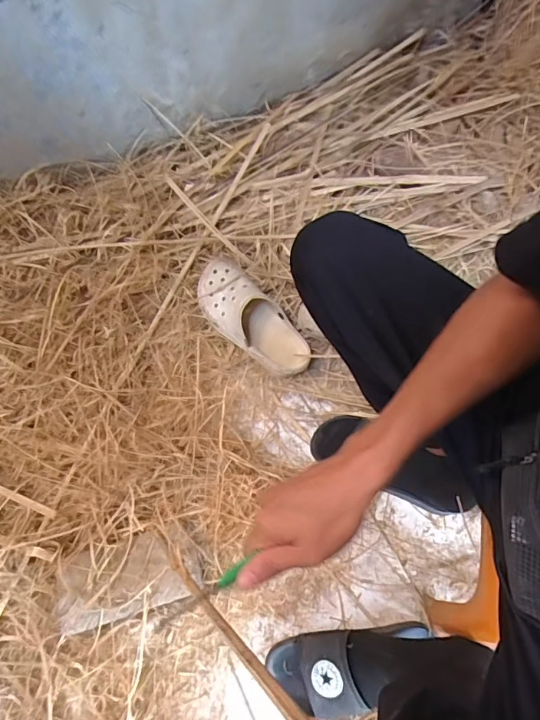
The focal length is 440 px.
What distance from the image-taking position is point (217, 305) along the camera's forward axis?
797 millimetres

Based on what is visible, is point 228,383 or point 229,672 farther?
point 228,383

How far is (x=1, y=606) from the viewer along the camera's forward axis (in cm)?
69.4

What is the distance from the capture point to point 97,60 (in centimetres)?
79.9

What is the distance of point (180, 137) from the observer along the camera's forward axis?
38.54 inches

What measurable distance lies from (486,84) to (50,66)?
940 millimetres

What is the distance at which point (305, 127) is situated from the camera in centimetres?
100.5

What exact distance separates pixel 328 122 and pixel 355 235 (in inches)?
26.23

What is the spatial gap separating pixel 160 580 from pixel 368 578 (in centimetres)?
32.3

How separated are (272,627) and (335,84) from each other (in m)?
1.15

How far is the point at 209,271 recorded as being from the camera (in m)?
0.80

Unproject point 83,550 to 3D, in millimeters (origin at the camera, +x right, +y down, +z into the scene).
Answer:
(-293, 299, 686)

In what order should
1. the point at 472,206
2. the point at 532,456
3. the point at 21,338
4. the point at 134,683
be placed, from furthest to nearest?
the point at 472,206 → the point at 21,338 → the point at 134,683 → the point at 532,456

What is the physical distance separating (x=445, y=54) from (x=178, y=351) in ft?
3.32

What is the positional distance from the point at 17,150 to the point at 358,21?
2.648ft

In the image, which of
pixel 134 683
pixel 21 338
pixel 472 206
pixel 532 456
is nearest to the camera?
pixel 532 456

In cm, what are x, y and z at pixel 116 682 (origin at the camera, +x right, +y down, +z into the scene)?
(-22.9, 48.2, 65.6)

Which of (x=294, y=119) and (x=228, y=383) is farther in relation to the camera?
(x=294, y=119)

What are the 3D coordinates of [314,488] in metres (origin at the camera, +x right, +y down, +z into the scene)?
(0.034, 0.099, 0.339)

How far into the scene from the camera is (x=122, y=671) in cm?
66.1

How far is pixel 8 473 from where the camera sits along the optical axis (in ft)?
2.52

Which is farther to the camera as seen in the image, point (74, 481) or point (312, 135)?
point (312, 135)

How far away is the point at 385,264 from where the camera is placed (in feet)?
1.55
